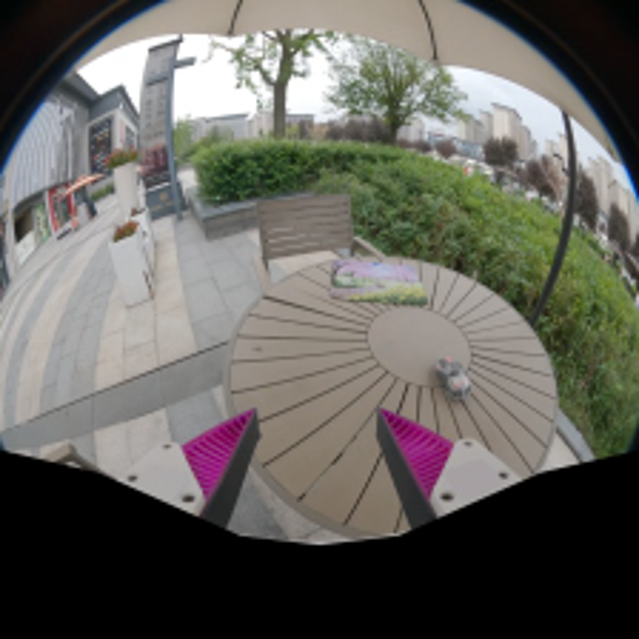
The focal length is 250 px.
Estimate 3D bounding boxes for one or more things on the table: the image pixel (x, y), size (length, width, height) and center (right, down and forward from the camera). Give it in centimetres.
- gray toy car: [452, 375], [9.9, 5.3, 2.6], [26.3, 11.6, 43.9] cm

